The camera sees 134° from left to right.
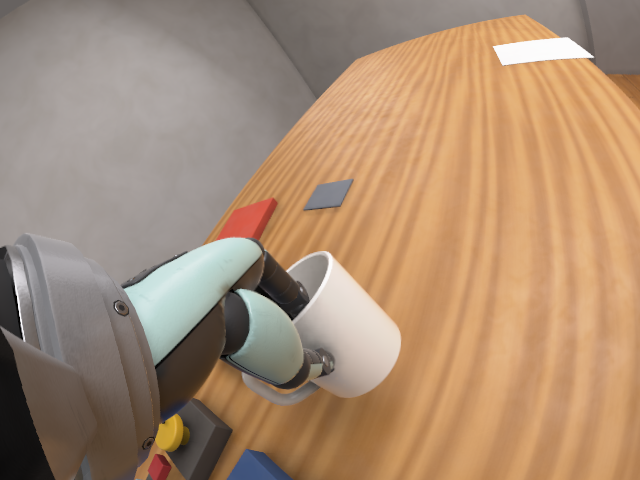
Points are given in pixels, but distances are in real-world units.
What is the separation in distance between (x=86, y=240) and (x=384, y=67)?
81.65 inches

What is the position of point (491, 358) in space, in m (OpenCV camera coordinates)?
(0.191, 0.132, 0.244)

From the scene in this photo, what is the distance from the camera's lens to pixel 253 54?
238.6 cm

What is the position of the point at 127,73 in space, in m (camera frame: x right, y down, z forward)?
(-1.472, -1.274, 1.456)

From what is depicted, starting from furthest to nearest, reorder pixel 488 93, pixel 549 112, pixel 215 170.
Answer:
pixel 215 170, pixel 488 93, pixel 549 112

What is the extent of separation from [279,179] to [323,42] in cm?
256.1

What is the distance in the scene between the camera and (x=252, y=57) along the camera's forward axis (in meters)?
2.38

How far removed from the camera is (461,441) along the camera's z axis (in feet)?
0.67

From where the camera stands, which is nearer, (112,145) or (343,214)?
(343,214)

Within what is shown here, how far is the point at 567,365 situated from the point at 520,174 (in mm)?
317

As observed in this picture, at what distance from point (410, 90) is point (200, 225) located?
1.81m

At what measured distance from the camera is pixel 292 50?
268.2 cm

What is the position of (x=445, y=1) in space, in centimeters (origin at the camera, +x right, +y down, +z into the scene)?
(113.5, -215.7, 162.3)

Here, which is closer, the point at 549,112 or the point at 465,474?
the point at 465,474

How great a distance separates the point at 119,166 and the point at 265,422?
1941mm

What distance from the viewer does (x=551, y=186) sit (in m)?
0.32

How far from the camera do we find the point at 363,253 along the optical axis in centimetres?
45.9

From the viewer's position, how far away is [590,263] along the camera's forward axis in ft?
0.73

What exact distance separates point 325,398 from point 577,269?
36.8 cm

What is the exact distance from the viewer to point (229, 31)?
2.13m

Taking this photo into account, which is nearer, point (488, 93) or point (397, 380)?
point (397, 380)

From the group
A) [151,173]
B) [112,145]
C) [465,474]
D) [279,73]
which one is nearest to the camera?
[465,474]

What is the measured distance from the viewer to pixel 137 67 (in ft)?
4.95
